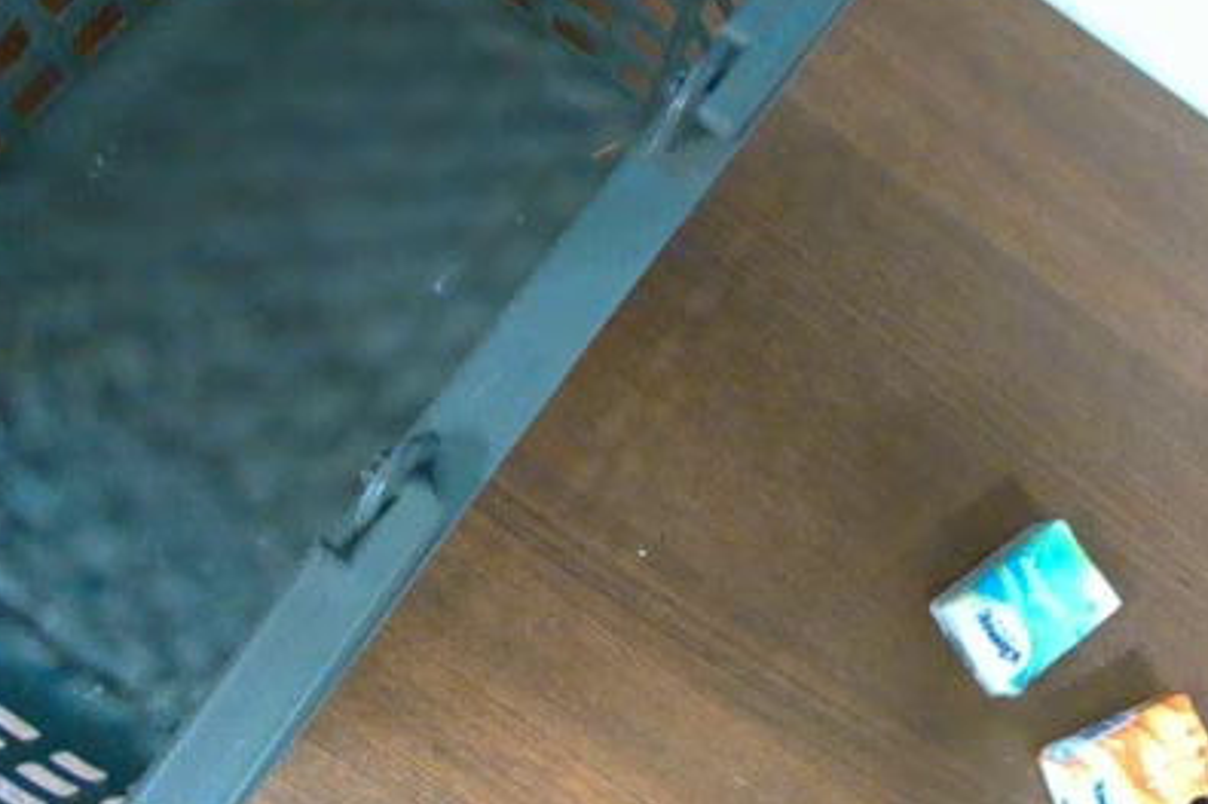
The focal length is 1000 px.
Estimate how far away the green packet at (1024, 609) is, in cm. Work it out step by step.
Real size ≈ 7.7 cm
Endpoints: (963, 656), (1090, 560)
Apparent size = √((1090 - 963)² + (656 - 560)²) = 159 px
Depth = focal length · real size / apparent size = 1000 · 7.7 / 159 = 48.4 cm
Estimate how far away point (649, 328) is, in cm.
48.3
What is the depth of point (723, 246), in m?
0.50
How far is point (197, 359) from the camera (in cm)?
41.7
